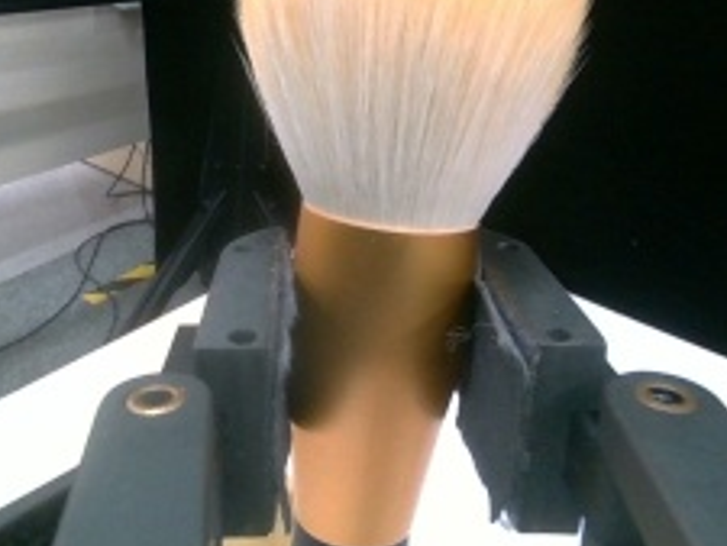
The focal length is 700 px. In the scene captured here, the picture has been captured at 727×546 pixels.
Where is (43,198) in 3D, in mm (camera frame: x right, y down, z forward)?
(-862, -199, 1811)

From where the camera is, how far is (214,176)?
143.7 cm

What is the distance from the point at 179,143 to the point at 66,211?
0.635 metres

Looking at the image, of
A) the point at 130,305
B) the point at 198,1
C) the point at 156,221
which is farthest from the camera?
the point at 130,305

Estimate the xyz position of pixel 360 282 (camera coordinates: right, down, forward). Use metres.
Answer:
(-0.001, 0.001, 0.085)

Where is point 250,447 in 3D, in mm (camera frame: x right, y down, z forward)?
(-12, 19, 76)

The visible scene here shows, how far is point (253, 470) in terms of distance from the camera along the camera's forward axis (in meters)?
0.077

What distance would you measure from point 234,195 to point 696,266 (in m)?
0.884

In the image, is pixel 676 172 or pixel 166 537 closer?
pixel 166 537

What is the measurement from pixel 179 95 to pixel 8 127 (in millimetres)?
400

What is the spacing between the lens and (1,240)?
1648 mm

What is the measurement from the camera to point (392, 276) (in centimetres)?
8.4

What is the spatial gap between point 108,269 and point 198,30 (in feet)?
2.367

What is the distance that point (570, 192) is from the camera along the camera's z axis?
0.931 m

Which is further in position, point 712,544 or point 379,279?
point 379,279

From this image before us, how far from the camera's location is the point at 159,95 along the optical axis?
1.259 m

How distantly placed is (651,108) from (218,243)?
0.926 meters

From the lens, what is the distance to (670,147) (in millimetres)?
868

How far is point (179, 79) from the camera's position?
4.170 feet

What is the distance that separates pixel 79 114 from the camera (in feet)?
5.041

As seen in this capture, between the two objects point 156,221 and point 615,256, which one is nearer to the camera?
point 615,256

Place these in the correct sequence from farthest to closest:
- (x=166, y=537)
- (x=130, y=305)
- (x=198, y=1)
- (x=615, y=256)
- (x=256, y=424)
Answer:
1. (x=130, y=305)
2. (x=198, y=1)
3. (x=615, y=256)
4. (x=256, y=424)
5. (x=166, y=537)

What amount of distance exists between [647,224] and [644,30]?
239 millimetres
